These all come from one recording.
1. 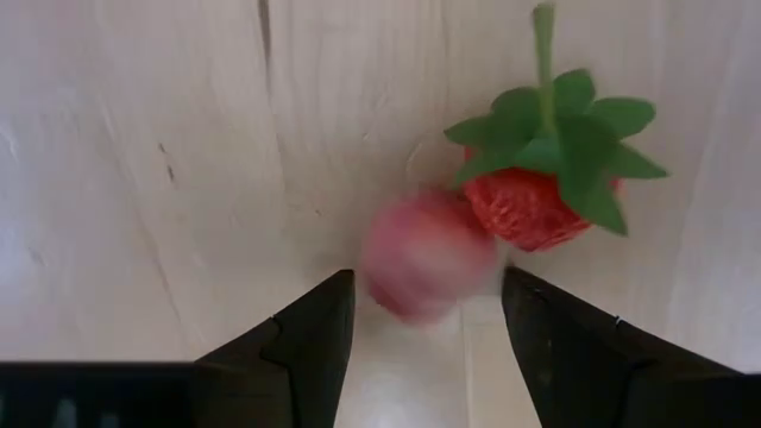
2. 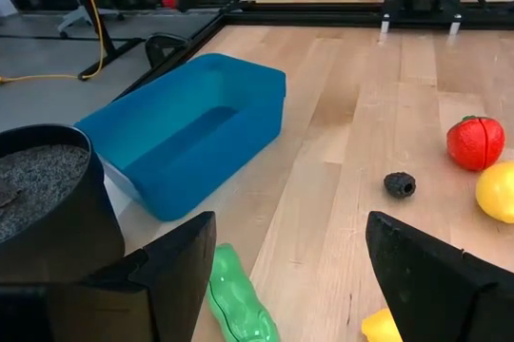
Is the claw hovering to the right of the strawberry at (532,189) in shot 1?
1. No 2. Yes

1

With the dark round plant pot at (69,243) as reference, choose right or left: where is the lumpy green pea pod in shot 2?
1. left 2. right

2

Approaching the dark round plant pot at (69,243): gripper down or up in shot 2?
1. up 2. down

2

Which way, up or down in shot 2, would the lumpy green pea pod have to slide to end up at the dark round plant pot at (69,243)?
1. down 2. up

2

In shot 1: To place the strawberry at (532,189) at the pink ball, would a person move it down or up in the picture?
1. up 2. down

2

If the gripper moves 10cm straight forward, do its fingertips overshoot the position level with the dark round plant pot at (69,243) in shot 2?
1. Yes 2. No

1

